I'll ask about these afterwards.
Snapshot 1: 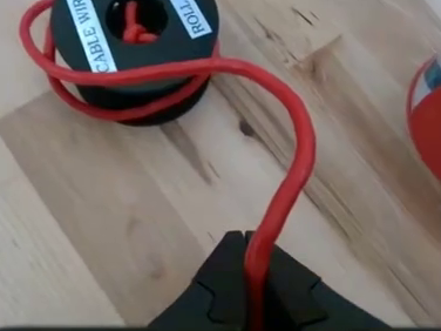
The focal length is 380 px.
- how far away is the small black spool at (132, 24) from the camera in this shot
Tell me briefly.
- Depth: 6.4 inches.
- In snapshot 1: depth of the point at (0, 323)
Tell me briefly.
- Maybe 5.8 inches.
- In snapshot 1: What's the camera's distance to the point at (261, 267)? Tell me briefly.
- Approximately 3.2 inches.
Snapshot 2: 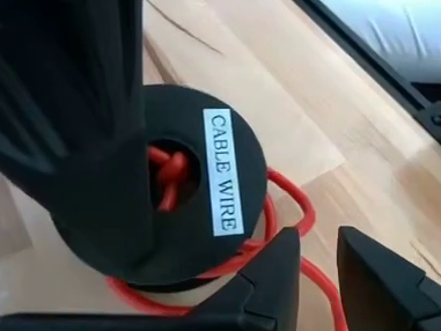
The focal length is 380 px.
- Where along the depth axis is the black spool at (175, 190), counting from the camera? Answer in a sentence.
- It's roughly 5.0 inches from the lens.
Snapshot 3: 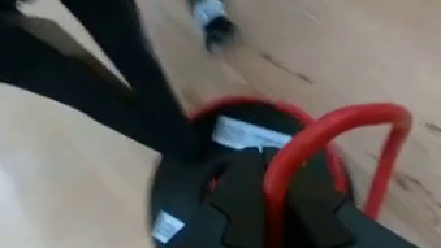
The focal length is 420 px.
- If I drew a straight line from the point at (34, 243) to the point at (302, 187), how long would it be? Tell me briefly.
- About 7.0 inches, straight-line.
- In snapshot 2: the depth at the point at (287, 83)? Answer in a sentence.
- It's roughly 8.0 inches from the lens.
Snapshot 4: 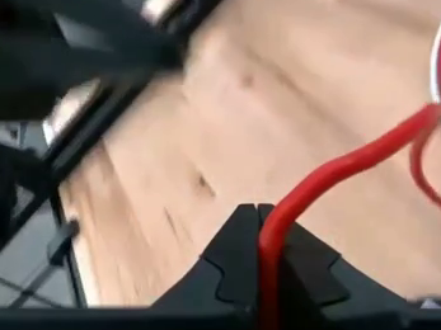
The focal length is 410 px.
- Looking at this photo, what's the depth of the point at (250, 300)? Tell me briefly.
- Somewhere near 2.4 inches.
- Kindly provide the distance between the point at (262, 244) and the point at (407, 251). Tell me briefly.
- Estimated: 8.7 inches.
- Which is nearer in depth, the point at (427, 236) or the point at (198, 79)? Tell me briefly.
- Should be the point at (427, 236).
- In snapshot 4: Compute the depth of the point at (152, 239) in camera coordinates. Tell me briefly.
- Somewhere near 16.7 inches.
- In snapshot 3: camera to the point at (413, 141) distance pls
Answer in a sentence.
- The depth is 6.0 inches.
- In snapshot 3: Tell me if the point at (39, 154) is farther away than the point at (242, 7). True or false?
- True.
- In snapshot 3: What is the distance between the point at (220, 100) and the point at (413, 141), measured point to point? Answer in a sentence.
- I get 3.1 inches.
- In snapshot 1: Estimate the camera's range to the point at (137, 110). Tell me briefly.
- Somewhere near 6.5 inches.
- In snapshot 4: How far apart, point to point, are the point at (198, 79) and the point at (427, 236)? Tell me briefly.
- Straight line: 12.5 inches.
